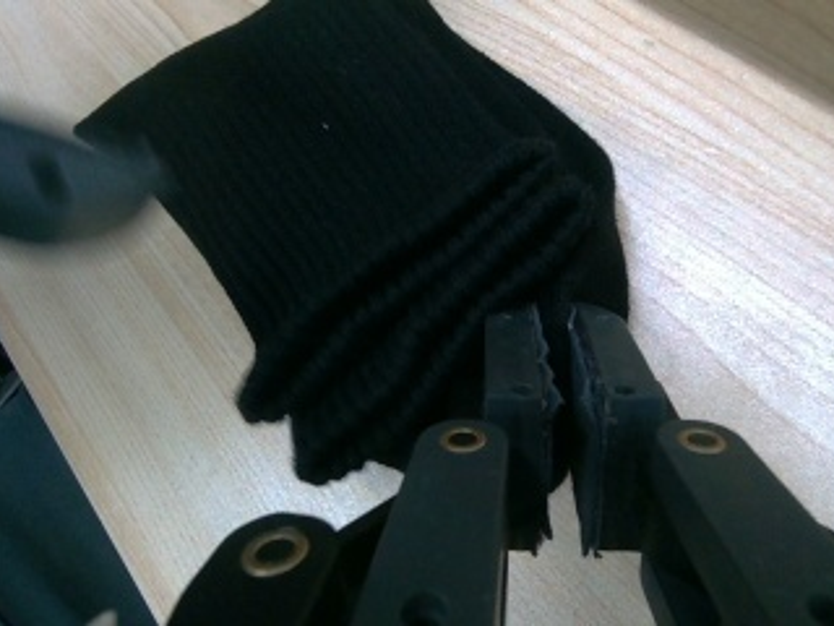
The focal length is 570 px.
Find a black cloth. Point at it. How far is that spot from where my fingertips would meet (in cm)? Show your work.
Where the fingertips would meet: pixel (546, 345), depth ≈ 11.2 cm
Black cloth: pixel (389, 199), depth ≈ 12.1 cm
Ahead = object depth - fingertip depth = 12.1 - 11.2 = 0.9 cm
Right of the fingertips ≈ -3.3 cm
Down from the fingertips ≈ -3.1 cm
Straight-line distance = sqrt(ahead^2 + right^2 + down^2) = sqrt(0.9^2 + (-3.3)^2 + (-3.1)^2) = 4.6 cm
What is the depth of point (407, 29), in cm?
13.4
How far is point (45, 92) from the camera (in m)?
0.207
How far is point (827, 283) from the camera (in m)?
0.112
